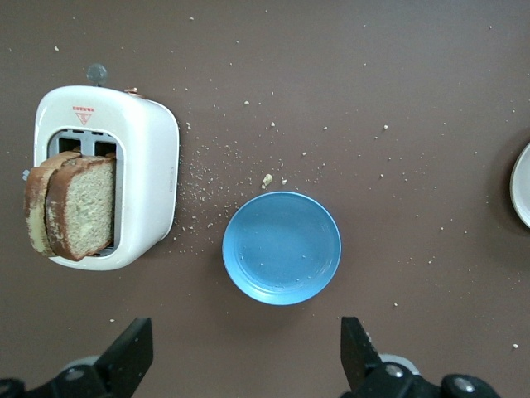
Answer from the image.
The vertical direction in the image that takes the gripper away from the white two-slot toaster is down.
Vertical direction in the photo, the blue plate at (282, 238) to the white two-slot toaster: up.
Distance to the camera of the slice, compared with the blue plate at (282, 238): closer.
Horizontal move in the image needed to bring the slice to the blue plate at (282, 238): right.
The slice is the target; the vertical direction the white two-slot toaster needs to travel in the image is down.
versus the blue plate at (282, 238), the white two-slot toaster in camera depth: closer
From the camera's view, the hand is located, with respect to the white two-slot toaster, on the right.
